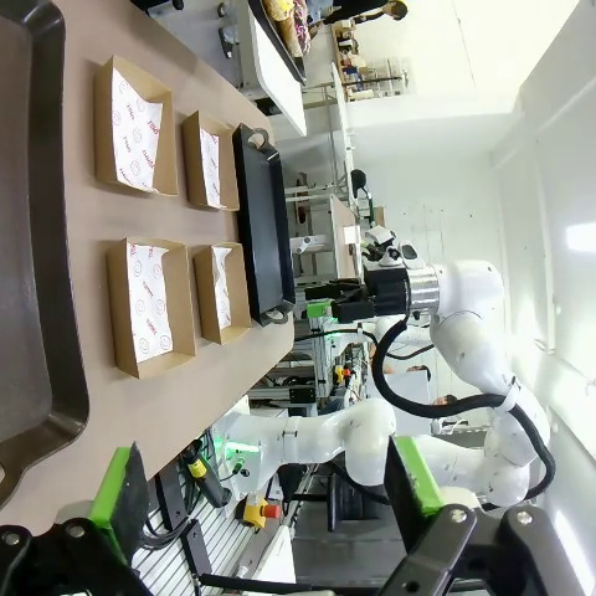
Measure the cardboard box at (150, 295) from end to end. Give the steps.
True size ≈ 15.6 cm
Endpoints: (145, 238), (157, 374)
Size in the image = √((157 − 145)² + (374 − 238)²) = 137 px
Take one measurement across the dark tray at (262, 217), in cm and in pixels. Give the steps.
True size ≈ 41.1 cm
Endpoints: (253, 129), (273, 322)
Size in the image = √((273 − 253)² + (322 − 129)²) = 194 px
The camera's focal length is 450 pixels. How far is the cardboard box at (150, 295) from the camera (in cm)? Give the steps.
Depth = focal length × true size / size in the image = 450 × 15.6 / 137 = 51.2 cm
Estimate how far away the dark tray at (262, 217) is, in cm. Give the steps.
Depth = focal length × true size / size in the image = 450 × 41.1 / 194 = 95.3 cm
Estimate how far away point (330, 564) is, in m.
3.853
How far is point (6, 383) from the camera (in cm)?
29.3
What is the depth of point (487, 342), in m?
0.672
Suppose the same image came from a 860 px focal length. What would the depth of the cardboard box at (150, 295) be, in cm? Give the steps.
Depth = focal length × true size / size in the image = 860 × 15.6 / 137 = 97.9 cm
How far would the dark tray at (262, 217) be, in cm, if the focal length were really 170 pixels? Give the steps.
Depth = focal length × true size / size in the image = 170 × 41.1 / 194 = 36.0 cm
